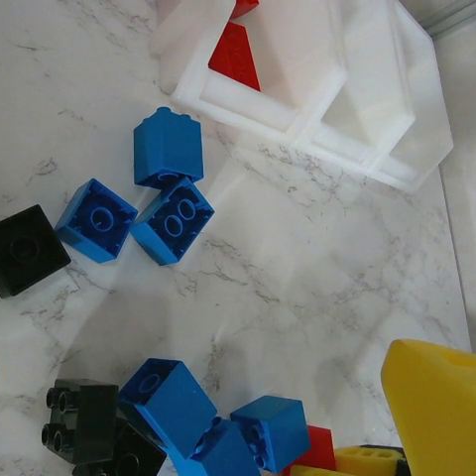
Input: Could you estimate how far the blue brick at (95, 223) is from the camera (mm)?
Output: Around 202 mm.
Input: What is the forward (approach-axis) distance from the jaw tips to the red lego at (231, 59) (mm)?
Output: Around 261 mm.
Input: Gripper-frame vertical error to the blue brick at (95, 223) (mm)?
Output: 21 mm down.
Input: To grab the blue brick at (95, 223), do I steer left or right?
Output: Left.
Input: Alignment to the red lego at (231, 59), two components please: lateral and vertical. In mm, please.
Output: 32 mm right and 44 mm up.
